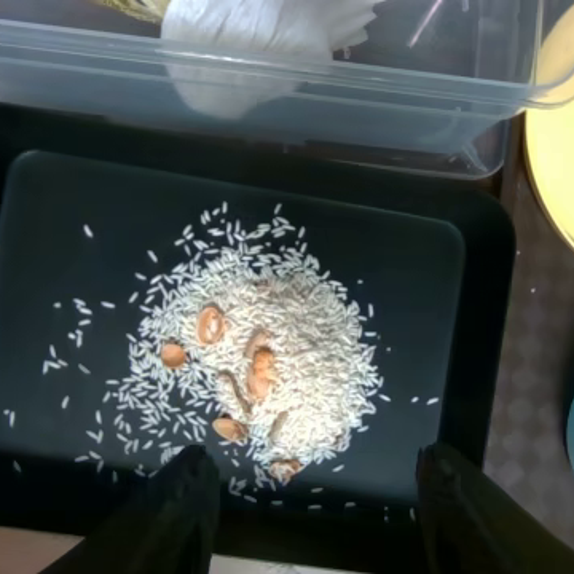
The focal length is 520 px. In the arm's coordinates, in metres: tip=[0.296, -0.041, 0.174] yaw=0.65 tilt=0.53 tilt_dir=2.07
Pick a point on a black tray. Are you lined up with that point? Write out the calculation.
Black tray: pixel (412, 236)
Where the gripper would land: (278, 373)
Error right in the image ≈ 0.071 m
Error up in the image ≈ 0.073 m
Image right, in the arm's axes = (cos(yaw), sin(yaw)) = (cos(0.65), sin(0.65)) = (0.796, 0.605)
Image up, in the arm's axes = (-sin(yaw), cos(yaw)) = (-0.605, 0.796)
Move = error right * image right + error up * image up = 0.071 * (0.796, 0.605) + 0.073 * (-0.605, 0.796) = (0.012, 0.101) m
Goal = tip + move = (0.296, -0.041) + (0.012, 0.101) = (0.308, 0.060) m
Distance to move = sqrt(0.012^2 + 0.101^2) = 0.102 m
Lined up (within 0.02 m)? 0.102 >= 0.02, so no
